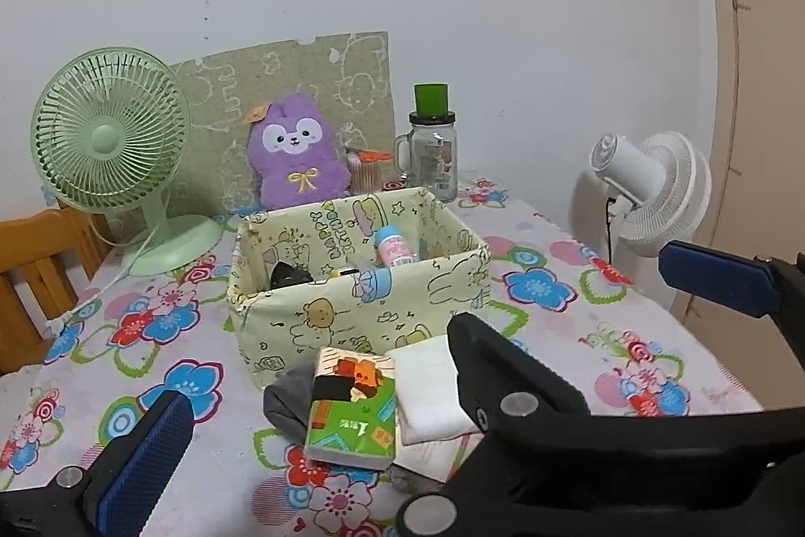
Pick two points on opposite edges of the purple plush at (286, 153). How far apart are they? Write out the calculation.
Actual size ≈ 13.7 cm
Endpoints: (250, 165), (335, 139)
Size in the image = sqrt((335 - 250)^2 + (165 - 139)^2) = 89 px
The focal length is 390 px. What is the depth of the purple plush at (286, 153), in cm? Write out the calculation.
Distance = focal length * actual size / size in the image = 390 * 13.7 / 89 = 60.0 cm
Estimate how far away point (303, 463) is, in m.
0.256
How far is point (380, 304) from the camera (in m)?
0.277
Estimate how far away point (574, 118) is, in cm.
72.7
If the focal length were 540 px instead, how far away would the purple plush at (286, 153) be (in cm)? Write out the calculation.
Distance = focal length * actual size / size in the image = 540 * 13.7 / 89 = 83.1 cm
